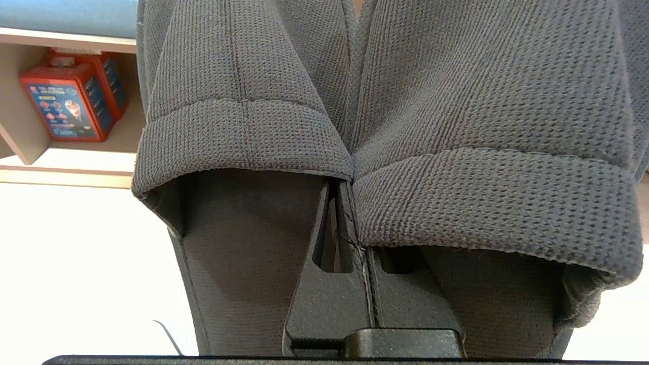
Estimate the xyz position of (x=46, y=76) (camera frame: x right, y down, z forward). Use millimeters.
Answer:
(-694, -262, 807)

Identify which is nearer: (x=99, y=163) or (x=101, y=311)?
(x=101, y=311)

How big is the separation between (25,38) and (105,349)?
2.024ft

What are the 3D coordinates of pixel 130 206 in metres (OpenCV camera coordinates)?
(-0.526, 0.065, 0.875)

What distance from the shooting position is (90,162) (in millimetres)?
879

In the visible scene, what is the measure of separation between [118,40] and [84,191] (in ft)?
1.562

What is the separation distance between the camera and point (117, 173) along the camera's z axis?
876 millimetres

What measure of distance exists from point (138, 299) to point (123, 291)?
0.042 m

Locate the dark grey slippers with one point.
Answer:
(243, 102)

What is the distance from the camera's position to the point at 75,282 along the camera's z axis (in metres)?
0.727

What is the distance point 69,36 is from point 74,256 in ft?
1.602

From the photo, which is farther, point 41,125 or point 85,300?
point 41,125

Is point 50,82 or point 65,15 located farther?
point 50,82

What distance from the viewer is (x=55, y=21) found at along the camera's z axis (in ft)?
2.027

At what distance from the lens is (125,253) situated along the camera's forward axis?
78.6 centimetres

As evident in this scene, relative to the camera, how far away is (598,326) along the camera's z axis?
771mm

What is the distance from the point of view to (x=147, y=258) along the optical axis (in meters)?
0.785

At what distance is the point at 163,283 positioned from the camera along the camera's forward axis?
0.747m
